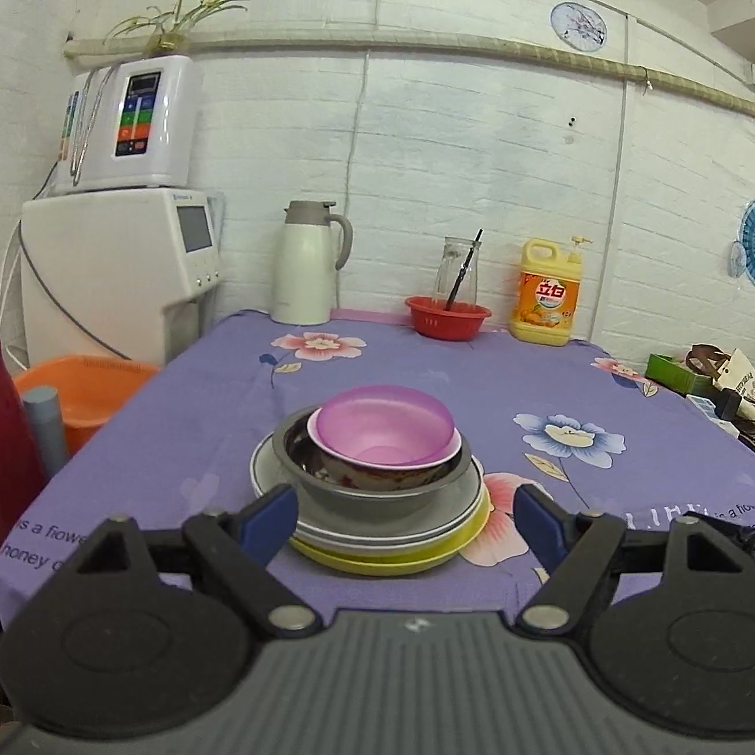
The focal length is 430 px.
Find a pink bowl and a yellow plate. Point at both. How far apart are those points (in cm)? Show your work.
Pink bowl: pixel (388, 427), depth ~ 33.0 cm
Yellow plate: pixel (402, 561), depth ~ 25.7 cm
Offset across the image ~ 7.9 cm
Depth offset = 33.0 - 25.7 = 7.3 cm
Distance = sqrt(offset across the image**2 + depth offset**2) = sqrt(7.9**2 + 7.3**2) = 10.8 cm
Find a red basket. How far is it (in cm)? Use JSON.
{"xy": [447, 317], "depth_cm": 83.0}
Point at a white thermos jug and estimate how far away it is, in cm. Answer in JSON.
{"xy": [309, 265], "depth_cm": 81.0}
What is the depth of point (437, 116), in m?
0.85
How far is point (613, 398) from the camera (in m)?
0.65
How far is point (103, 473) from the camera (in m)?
0.29
